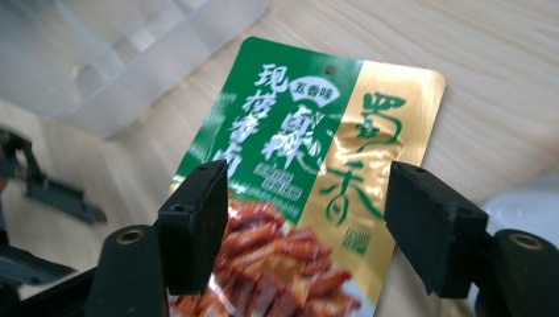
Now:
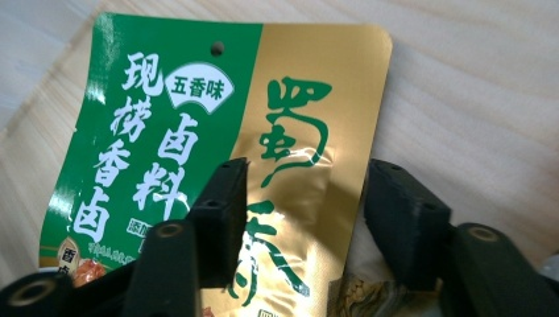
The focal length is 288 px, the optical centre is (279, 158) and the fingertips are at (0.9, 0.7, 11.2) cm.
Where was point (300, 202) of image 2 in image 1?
[380, 166]
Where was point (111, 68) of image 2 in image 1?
[248, 70]
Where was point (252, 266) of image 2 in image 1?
[345, 200]
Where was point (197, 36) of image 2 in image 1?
[317, 61]
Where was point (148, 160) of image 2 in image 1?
[273, 130]
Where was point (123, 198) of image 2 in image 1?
[252, 151]
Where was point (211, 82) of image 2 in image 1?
[324, 89]
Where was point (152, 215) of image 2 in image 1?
[275, 165]
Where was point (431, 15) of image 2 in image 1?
[467, 69]
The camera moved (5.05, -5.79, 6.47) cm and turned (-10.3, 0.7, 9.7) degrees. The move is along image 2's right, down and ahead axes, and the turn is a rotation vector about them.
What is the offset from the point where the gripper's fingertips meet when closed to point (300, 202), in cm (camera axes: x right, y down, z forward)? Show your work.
Match in image 1: (380, 166)
Lens distortion: small
Corrected for the turn = (380, 166) rotated by (10.3, -0.7, -9.7) degrees = (373, 97)
Shift in y = 97 − 202 = -105 px
Pixels from centre = 97 − 158 = -61 px
Depth = (focal length × move down − pixels from centre × move ahead) ÷ shift = (288 × (-5.79) − (-61) × 6.47) ÷ (-105) = (-1667.52 − (-394.67)) ÷ (-105) = -1272.85 ÷ (-105) = 12.1 cm
Right of the camera = (x − centre x) × depth ÷ focal length = (300 − 279) × 12.1 ÷ 288 = 0.9 cm
Down from the camera = (y − centre y) × depth ÷ focal length = (202 − 158) × 12.1 ÷ 288 = 1.8 cm
From the fingertips = (right, down, depth) − fingertips = (0.9, 1.8, 12.1) − (0.9, 0.7, 11.2) = (0.0, 1.1, 0.9) cm
Between the fingers? maybe
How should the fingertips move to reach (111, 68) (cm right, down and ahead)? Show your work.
Match in image 1: (248, 70)
Lens distortion: small
Corrected for the turn = (248, 70) rotated by (10.3, -0.7, -9.7) degrees = (222, 17)
Shift in x = 222 − 111 = 111 px
Pixels from centre = 222 − 279 = -57 px
Depth = (focal length × move right − pixels from centre × move ahead) ÷ shift = (288 × 5.05 − (-57) × 6.47) ÷ 111 = (1454.4 − (-368.79)) ÷ 111 = 1823.19 ÷ 111 = 16.4 cm
Right of the camera ≈ -9.7 cm
Down from the camera ≈ -5.2 cm
From the fingertips = (right, down, depth) − fingertips = (-9.7, -5.2, 16.4) − (0.9, 0.7, 11.2) = (-10.6, -5.9, 5.2) cm
Between the fingers? no
